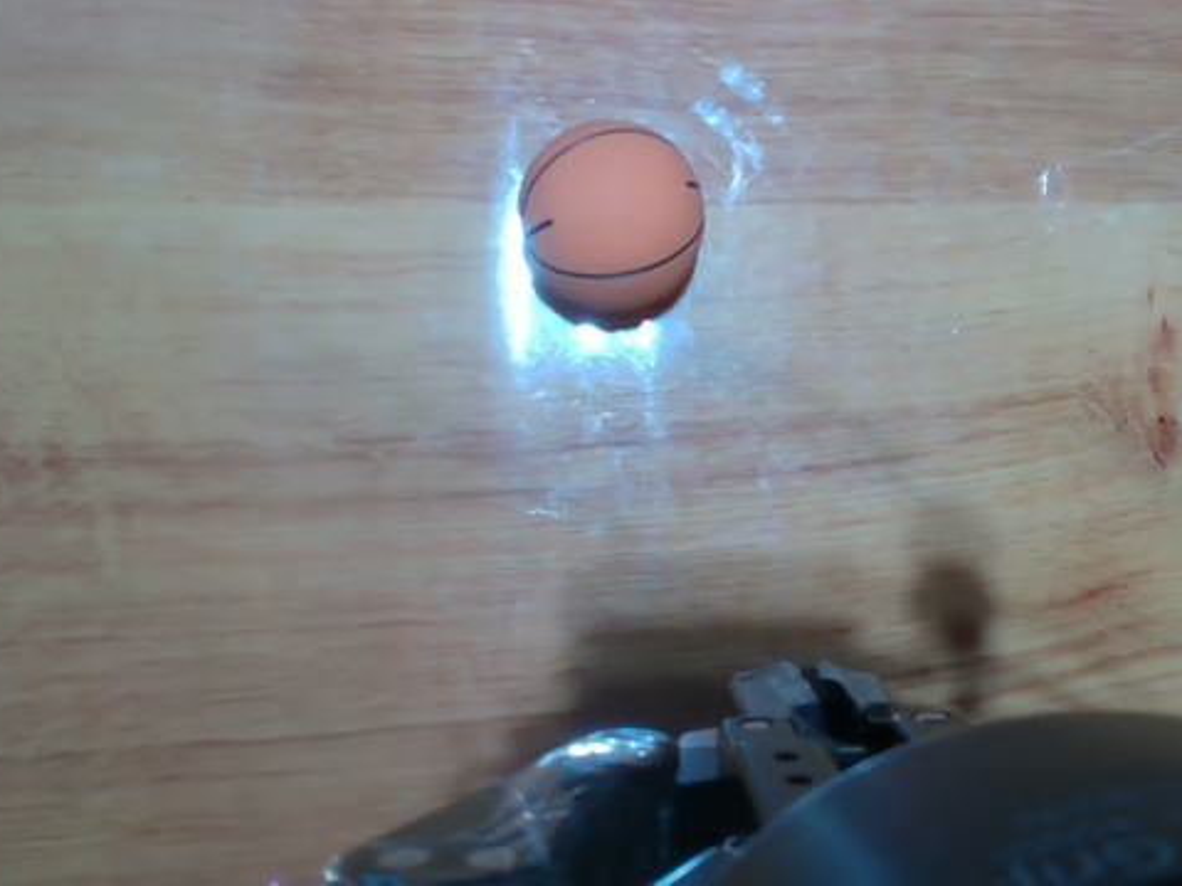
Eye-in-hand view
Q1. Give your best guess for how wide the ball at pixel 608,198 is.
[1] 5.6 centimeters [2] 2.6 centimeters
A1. 1

